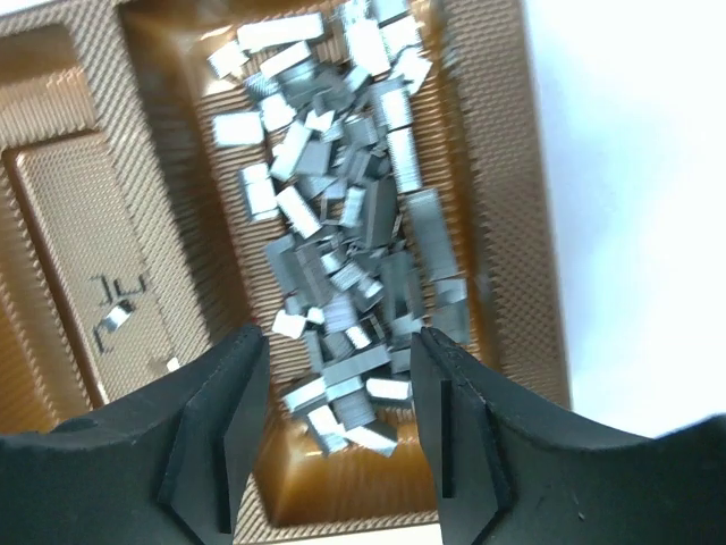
At what distance from the camera does the spot at pixel (3, 169) appear in cm? Roughly is fine. Format: JSON Answer: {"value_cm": 20}
Tell me how far into the scene the spot at pixel (410, 257) sits, measured from the camera. Report lengths in cm. Roughly is fine. Format: JSON Answer: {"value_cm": 20}
What distance is the spot at pixel (138, 157) from the camera at in cm? Roughly is fine. Format: JSON Answer: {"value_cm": 16}
Estimate the real-world distance between the spot at pixel (64, 60) and the spot at pixel (138, 157). Report lengths in cm. Roughly is fine. Format: JSON Answer: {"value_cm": 6}
Which sits closer to the camera, the spot at pixel (562, 143) or the spot at pixel (526, 201), in this frame? Format: JSON Answer: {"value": "spot at pixel (526, 201)"}
Tell me the distance between the camera and the spot at pixel (64, 60). Report lengths in cm. Roughly is fine. Format: JSON Answer: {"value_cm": 18}
